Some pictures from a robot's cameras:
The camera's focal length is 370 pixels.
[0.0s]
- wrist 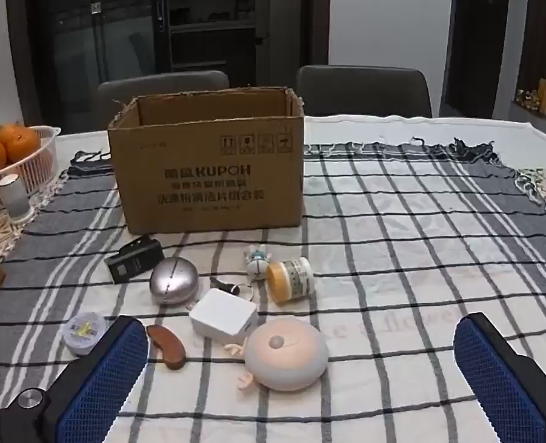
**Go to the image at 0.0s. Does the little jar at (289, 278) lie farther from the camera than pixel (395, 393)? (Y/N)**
Y

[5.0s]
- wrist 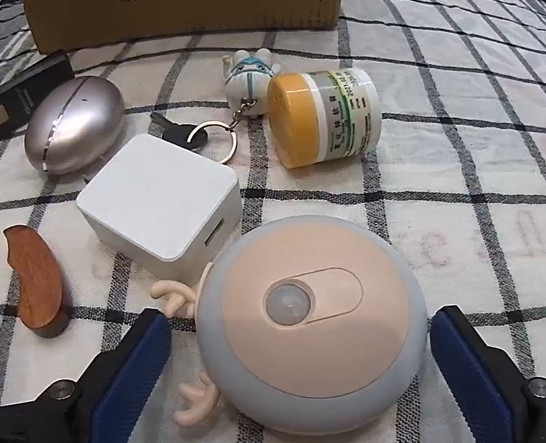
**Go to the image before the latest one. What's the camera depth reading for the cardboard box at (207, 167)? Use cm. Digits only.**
42.6

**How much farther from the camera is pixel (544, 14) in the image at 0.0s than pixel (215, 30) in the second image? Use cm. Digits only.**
172.8

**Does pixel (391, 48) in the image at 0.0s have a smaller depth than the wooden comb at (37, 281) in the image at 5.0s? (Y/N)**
N

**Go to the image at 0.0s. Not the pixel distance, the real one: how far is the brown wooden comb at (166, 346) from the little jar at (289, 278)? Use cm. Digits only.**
13.6

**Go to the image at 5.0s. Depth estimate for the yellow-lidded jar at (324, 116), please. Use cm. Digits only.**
13.9

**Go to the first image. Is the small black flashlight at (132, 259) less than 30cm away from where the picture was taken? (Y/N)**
N

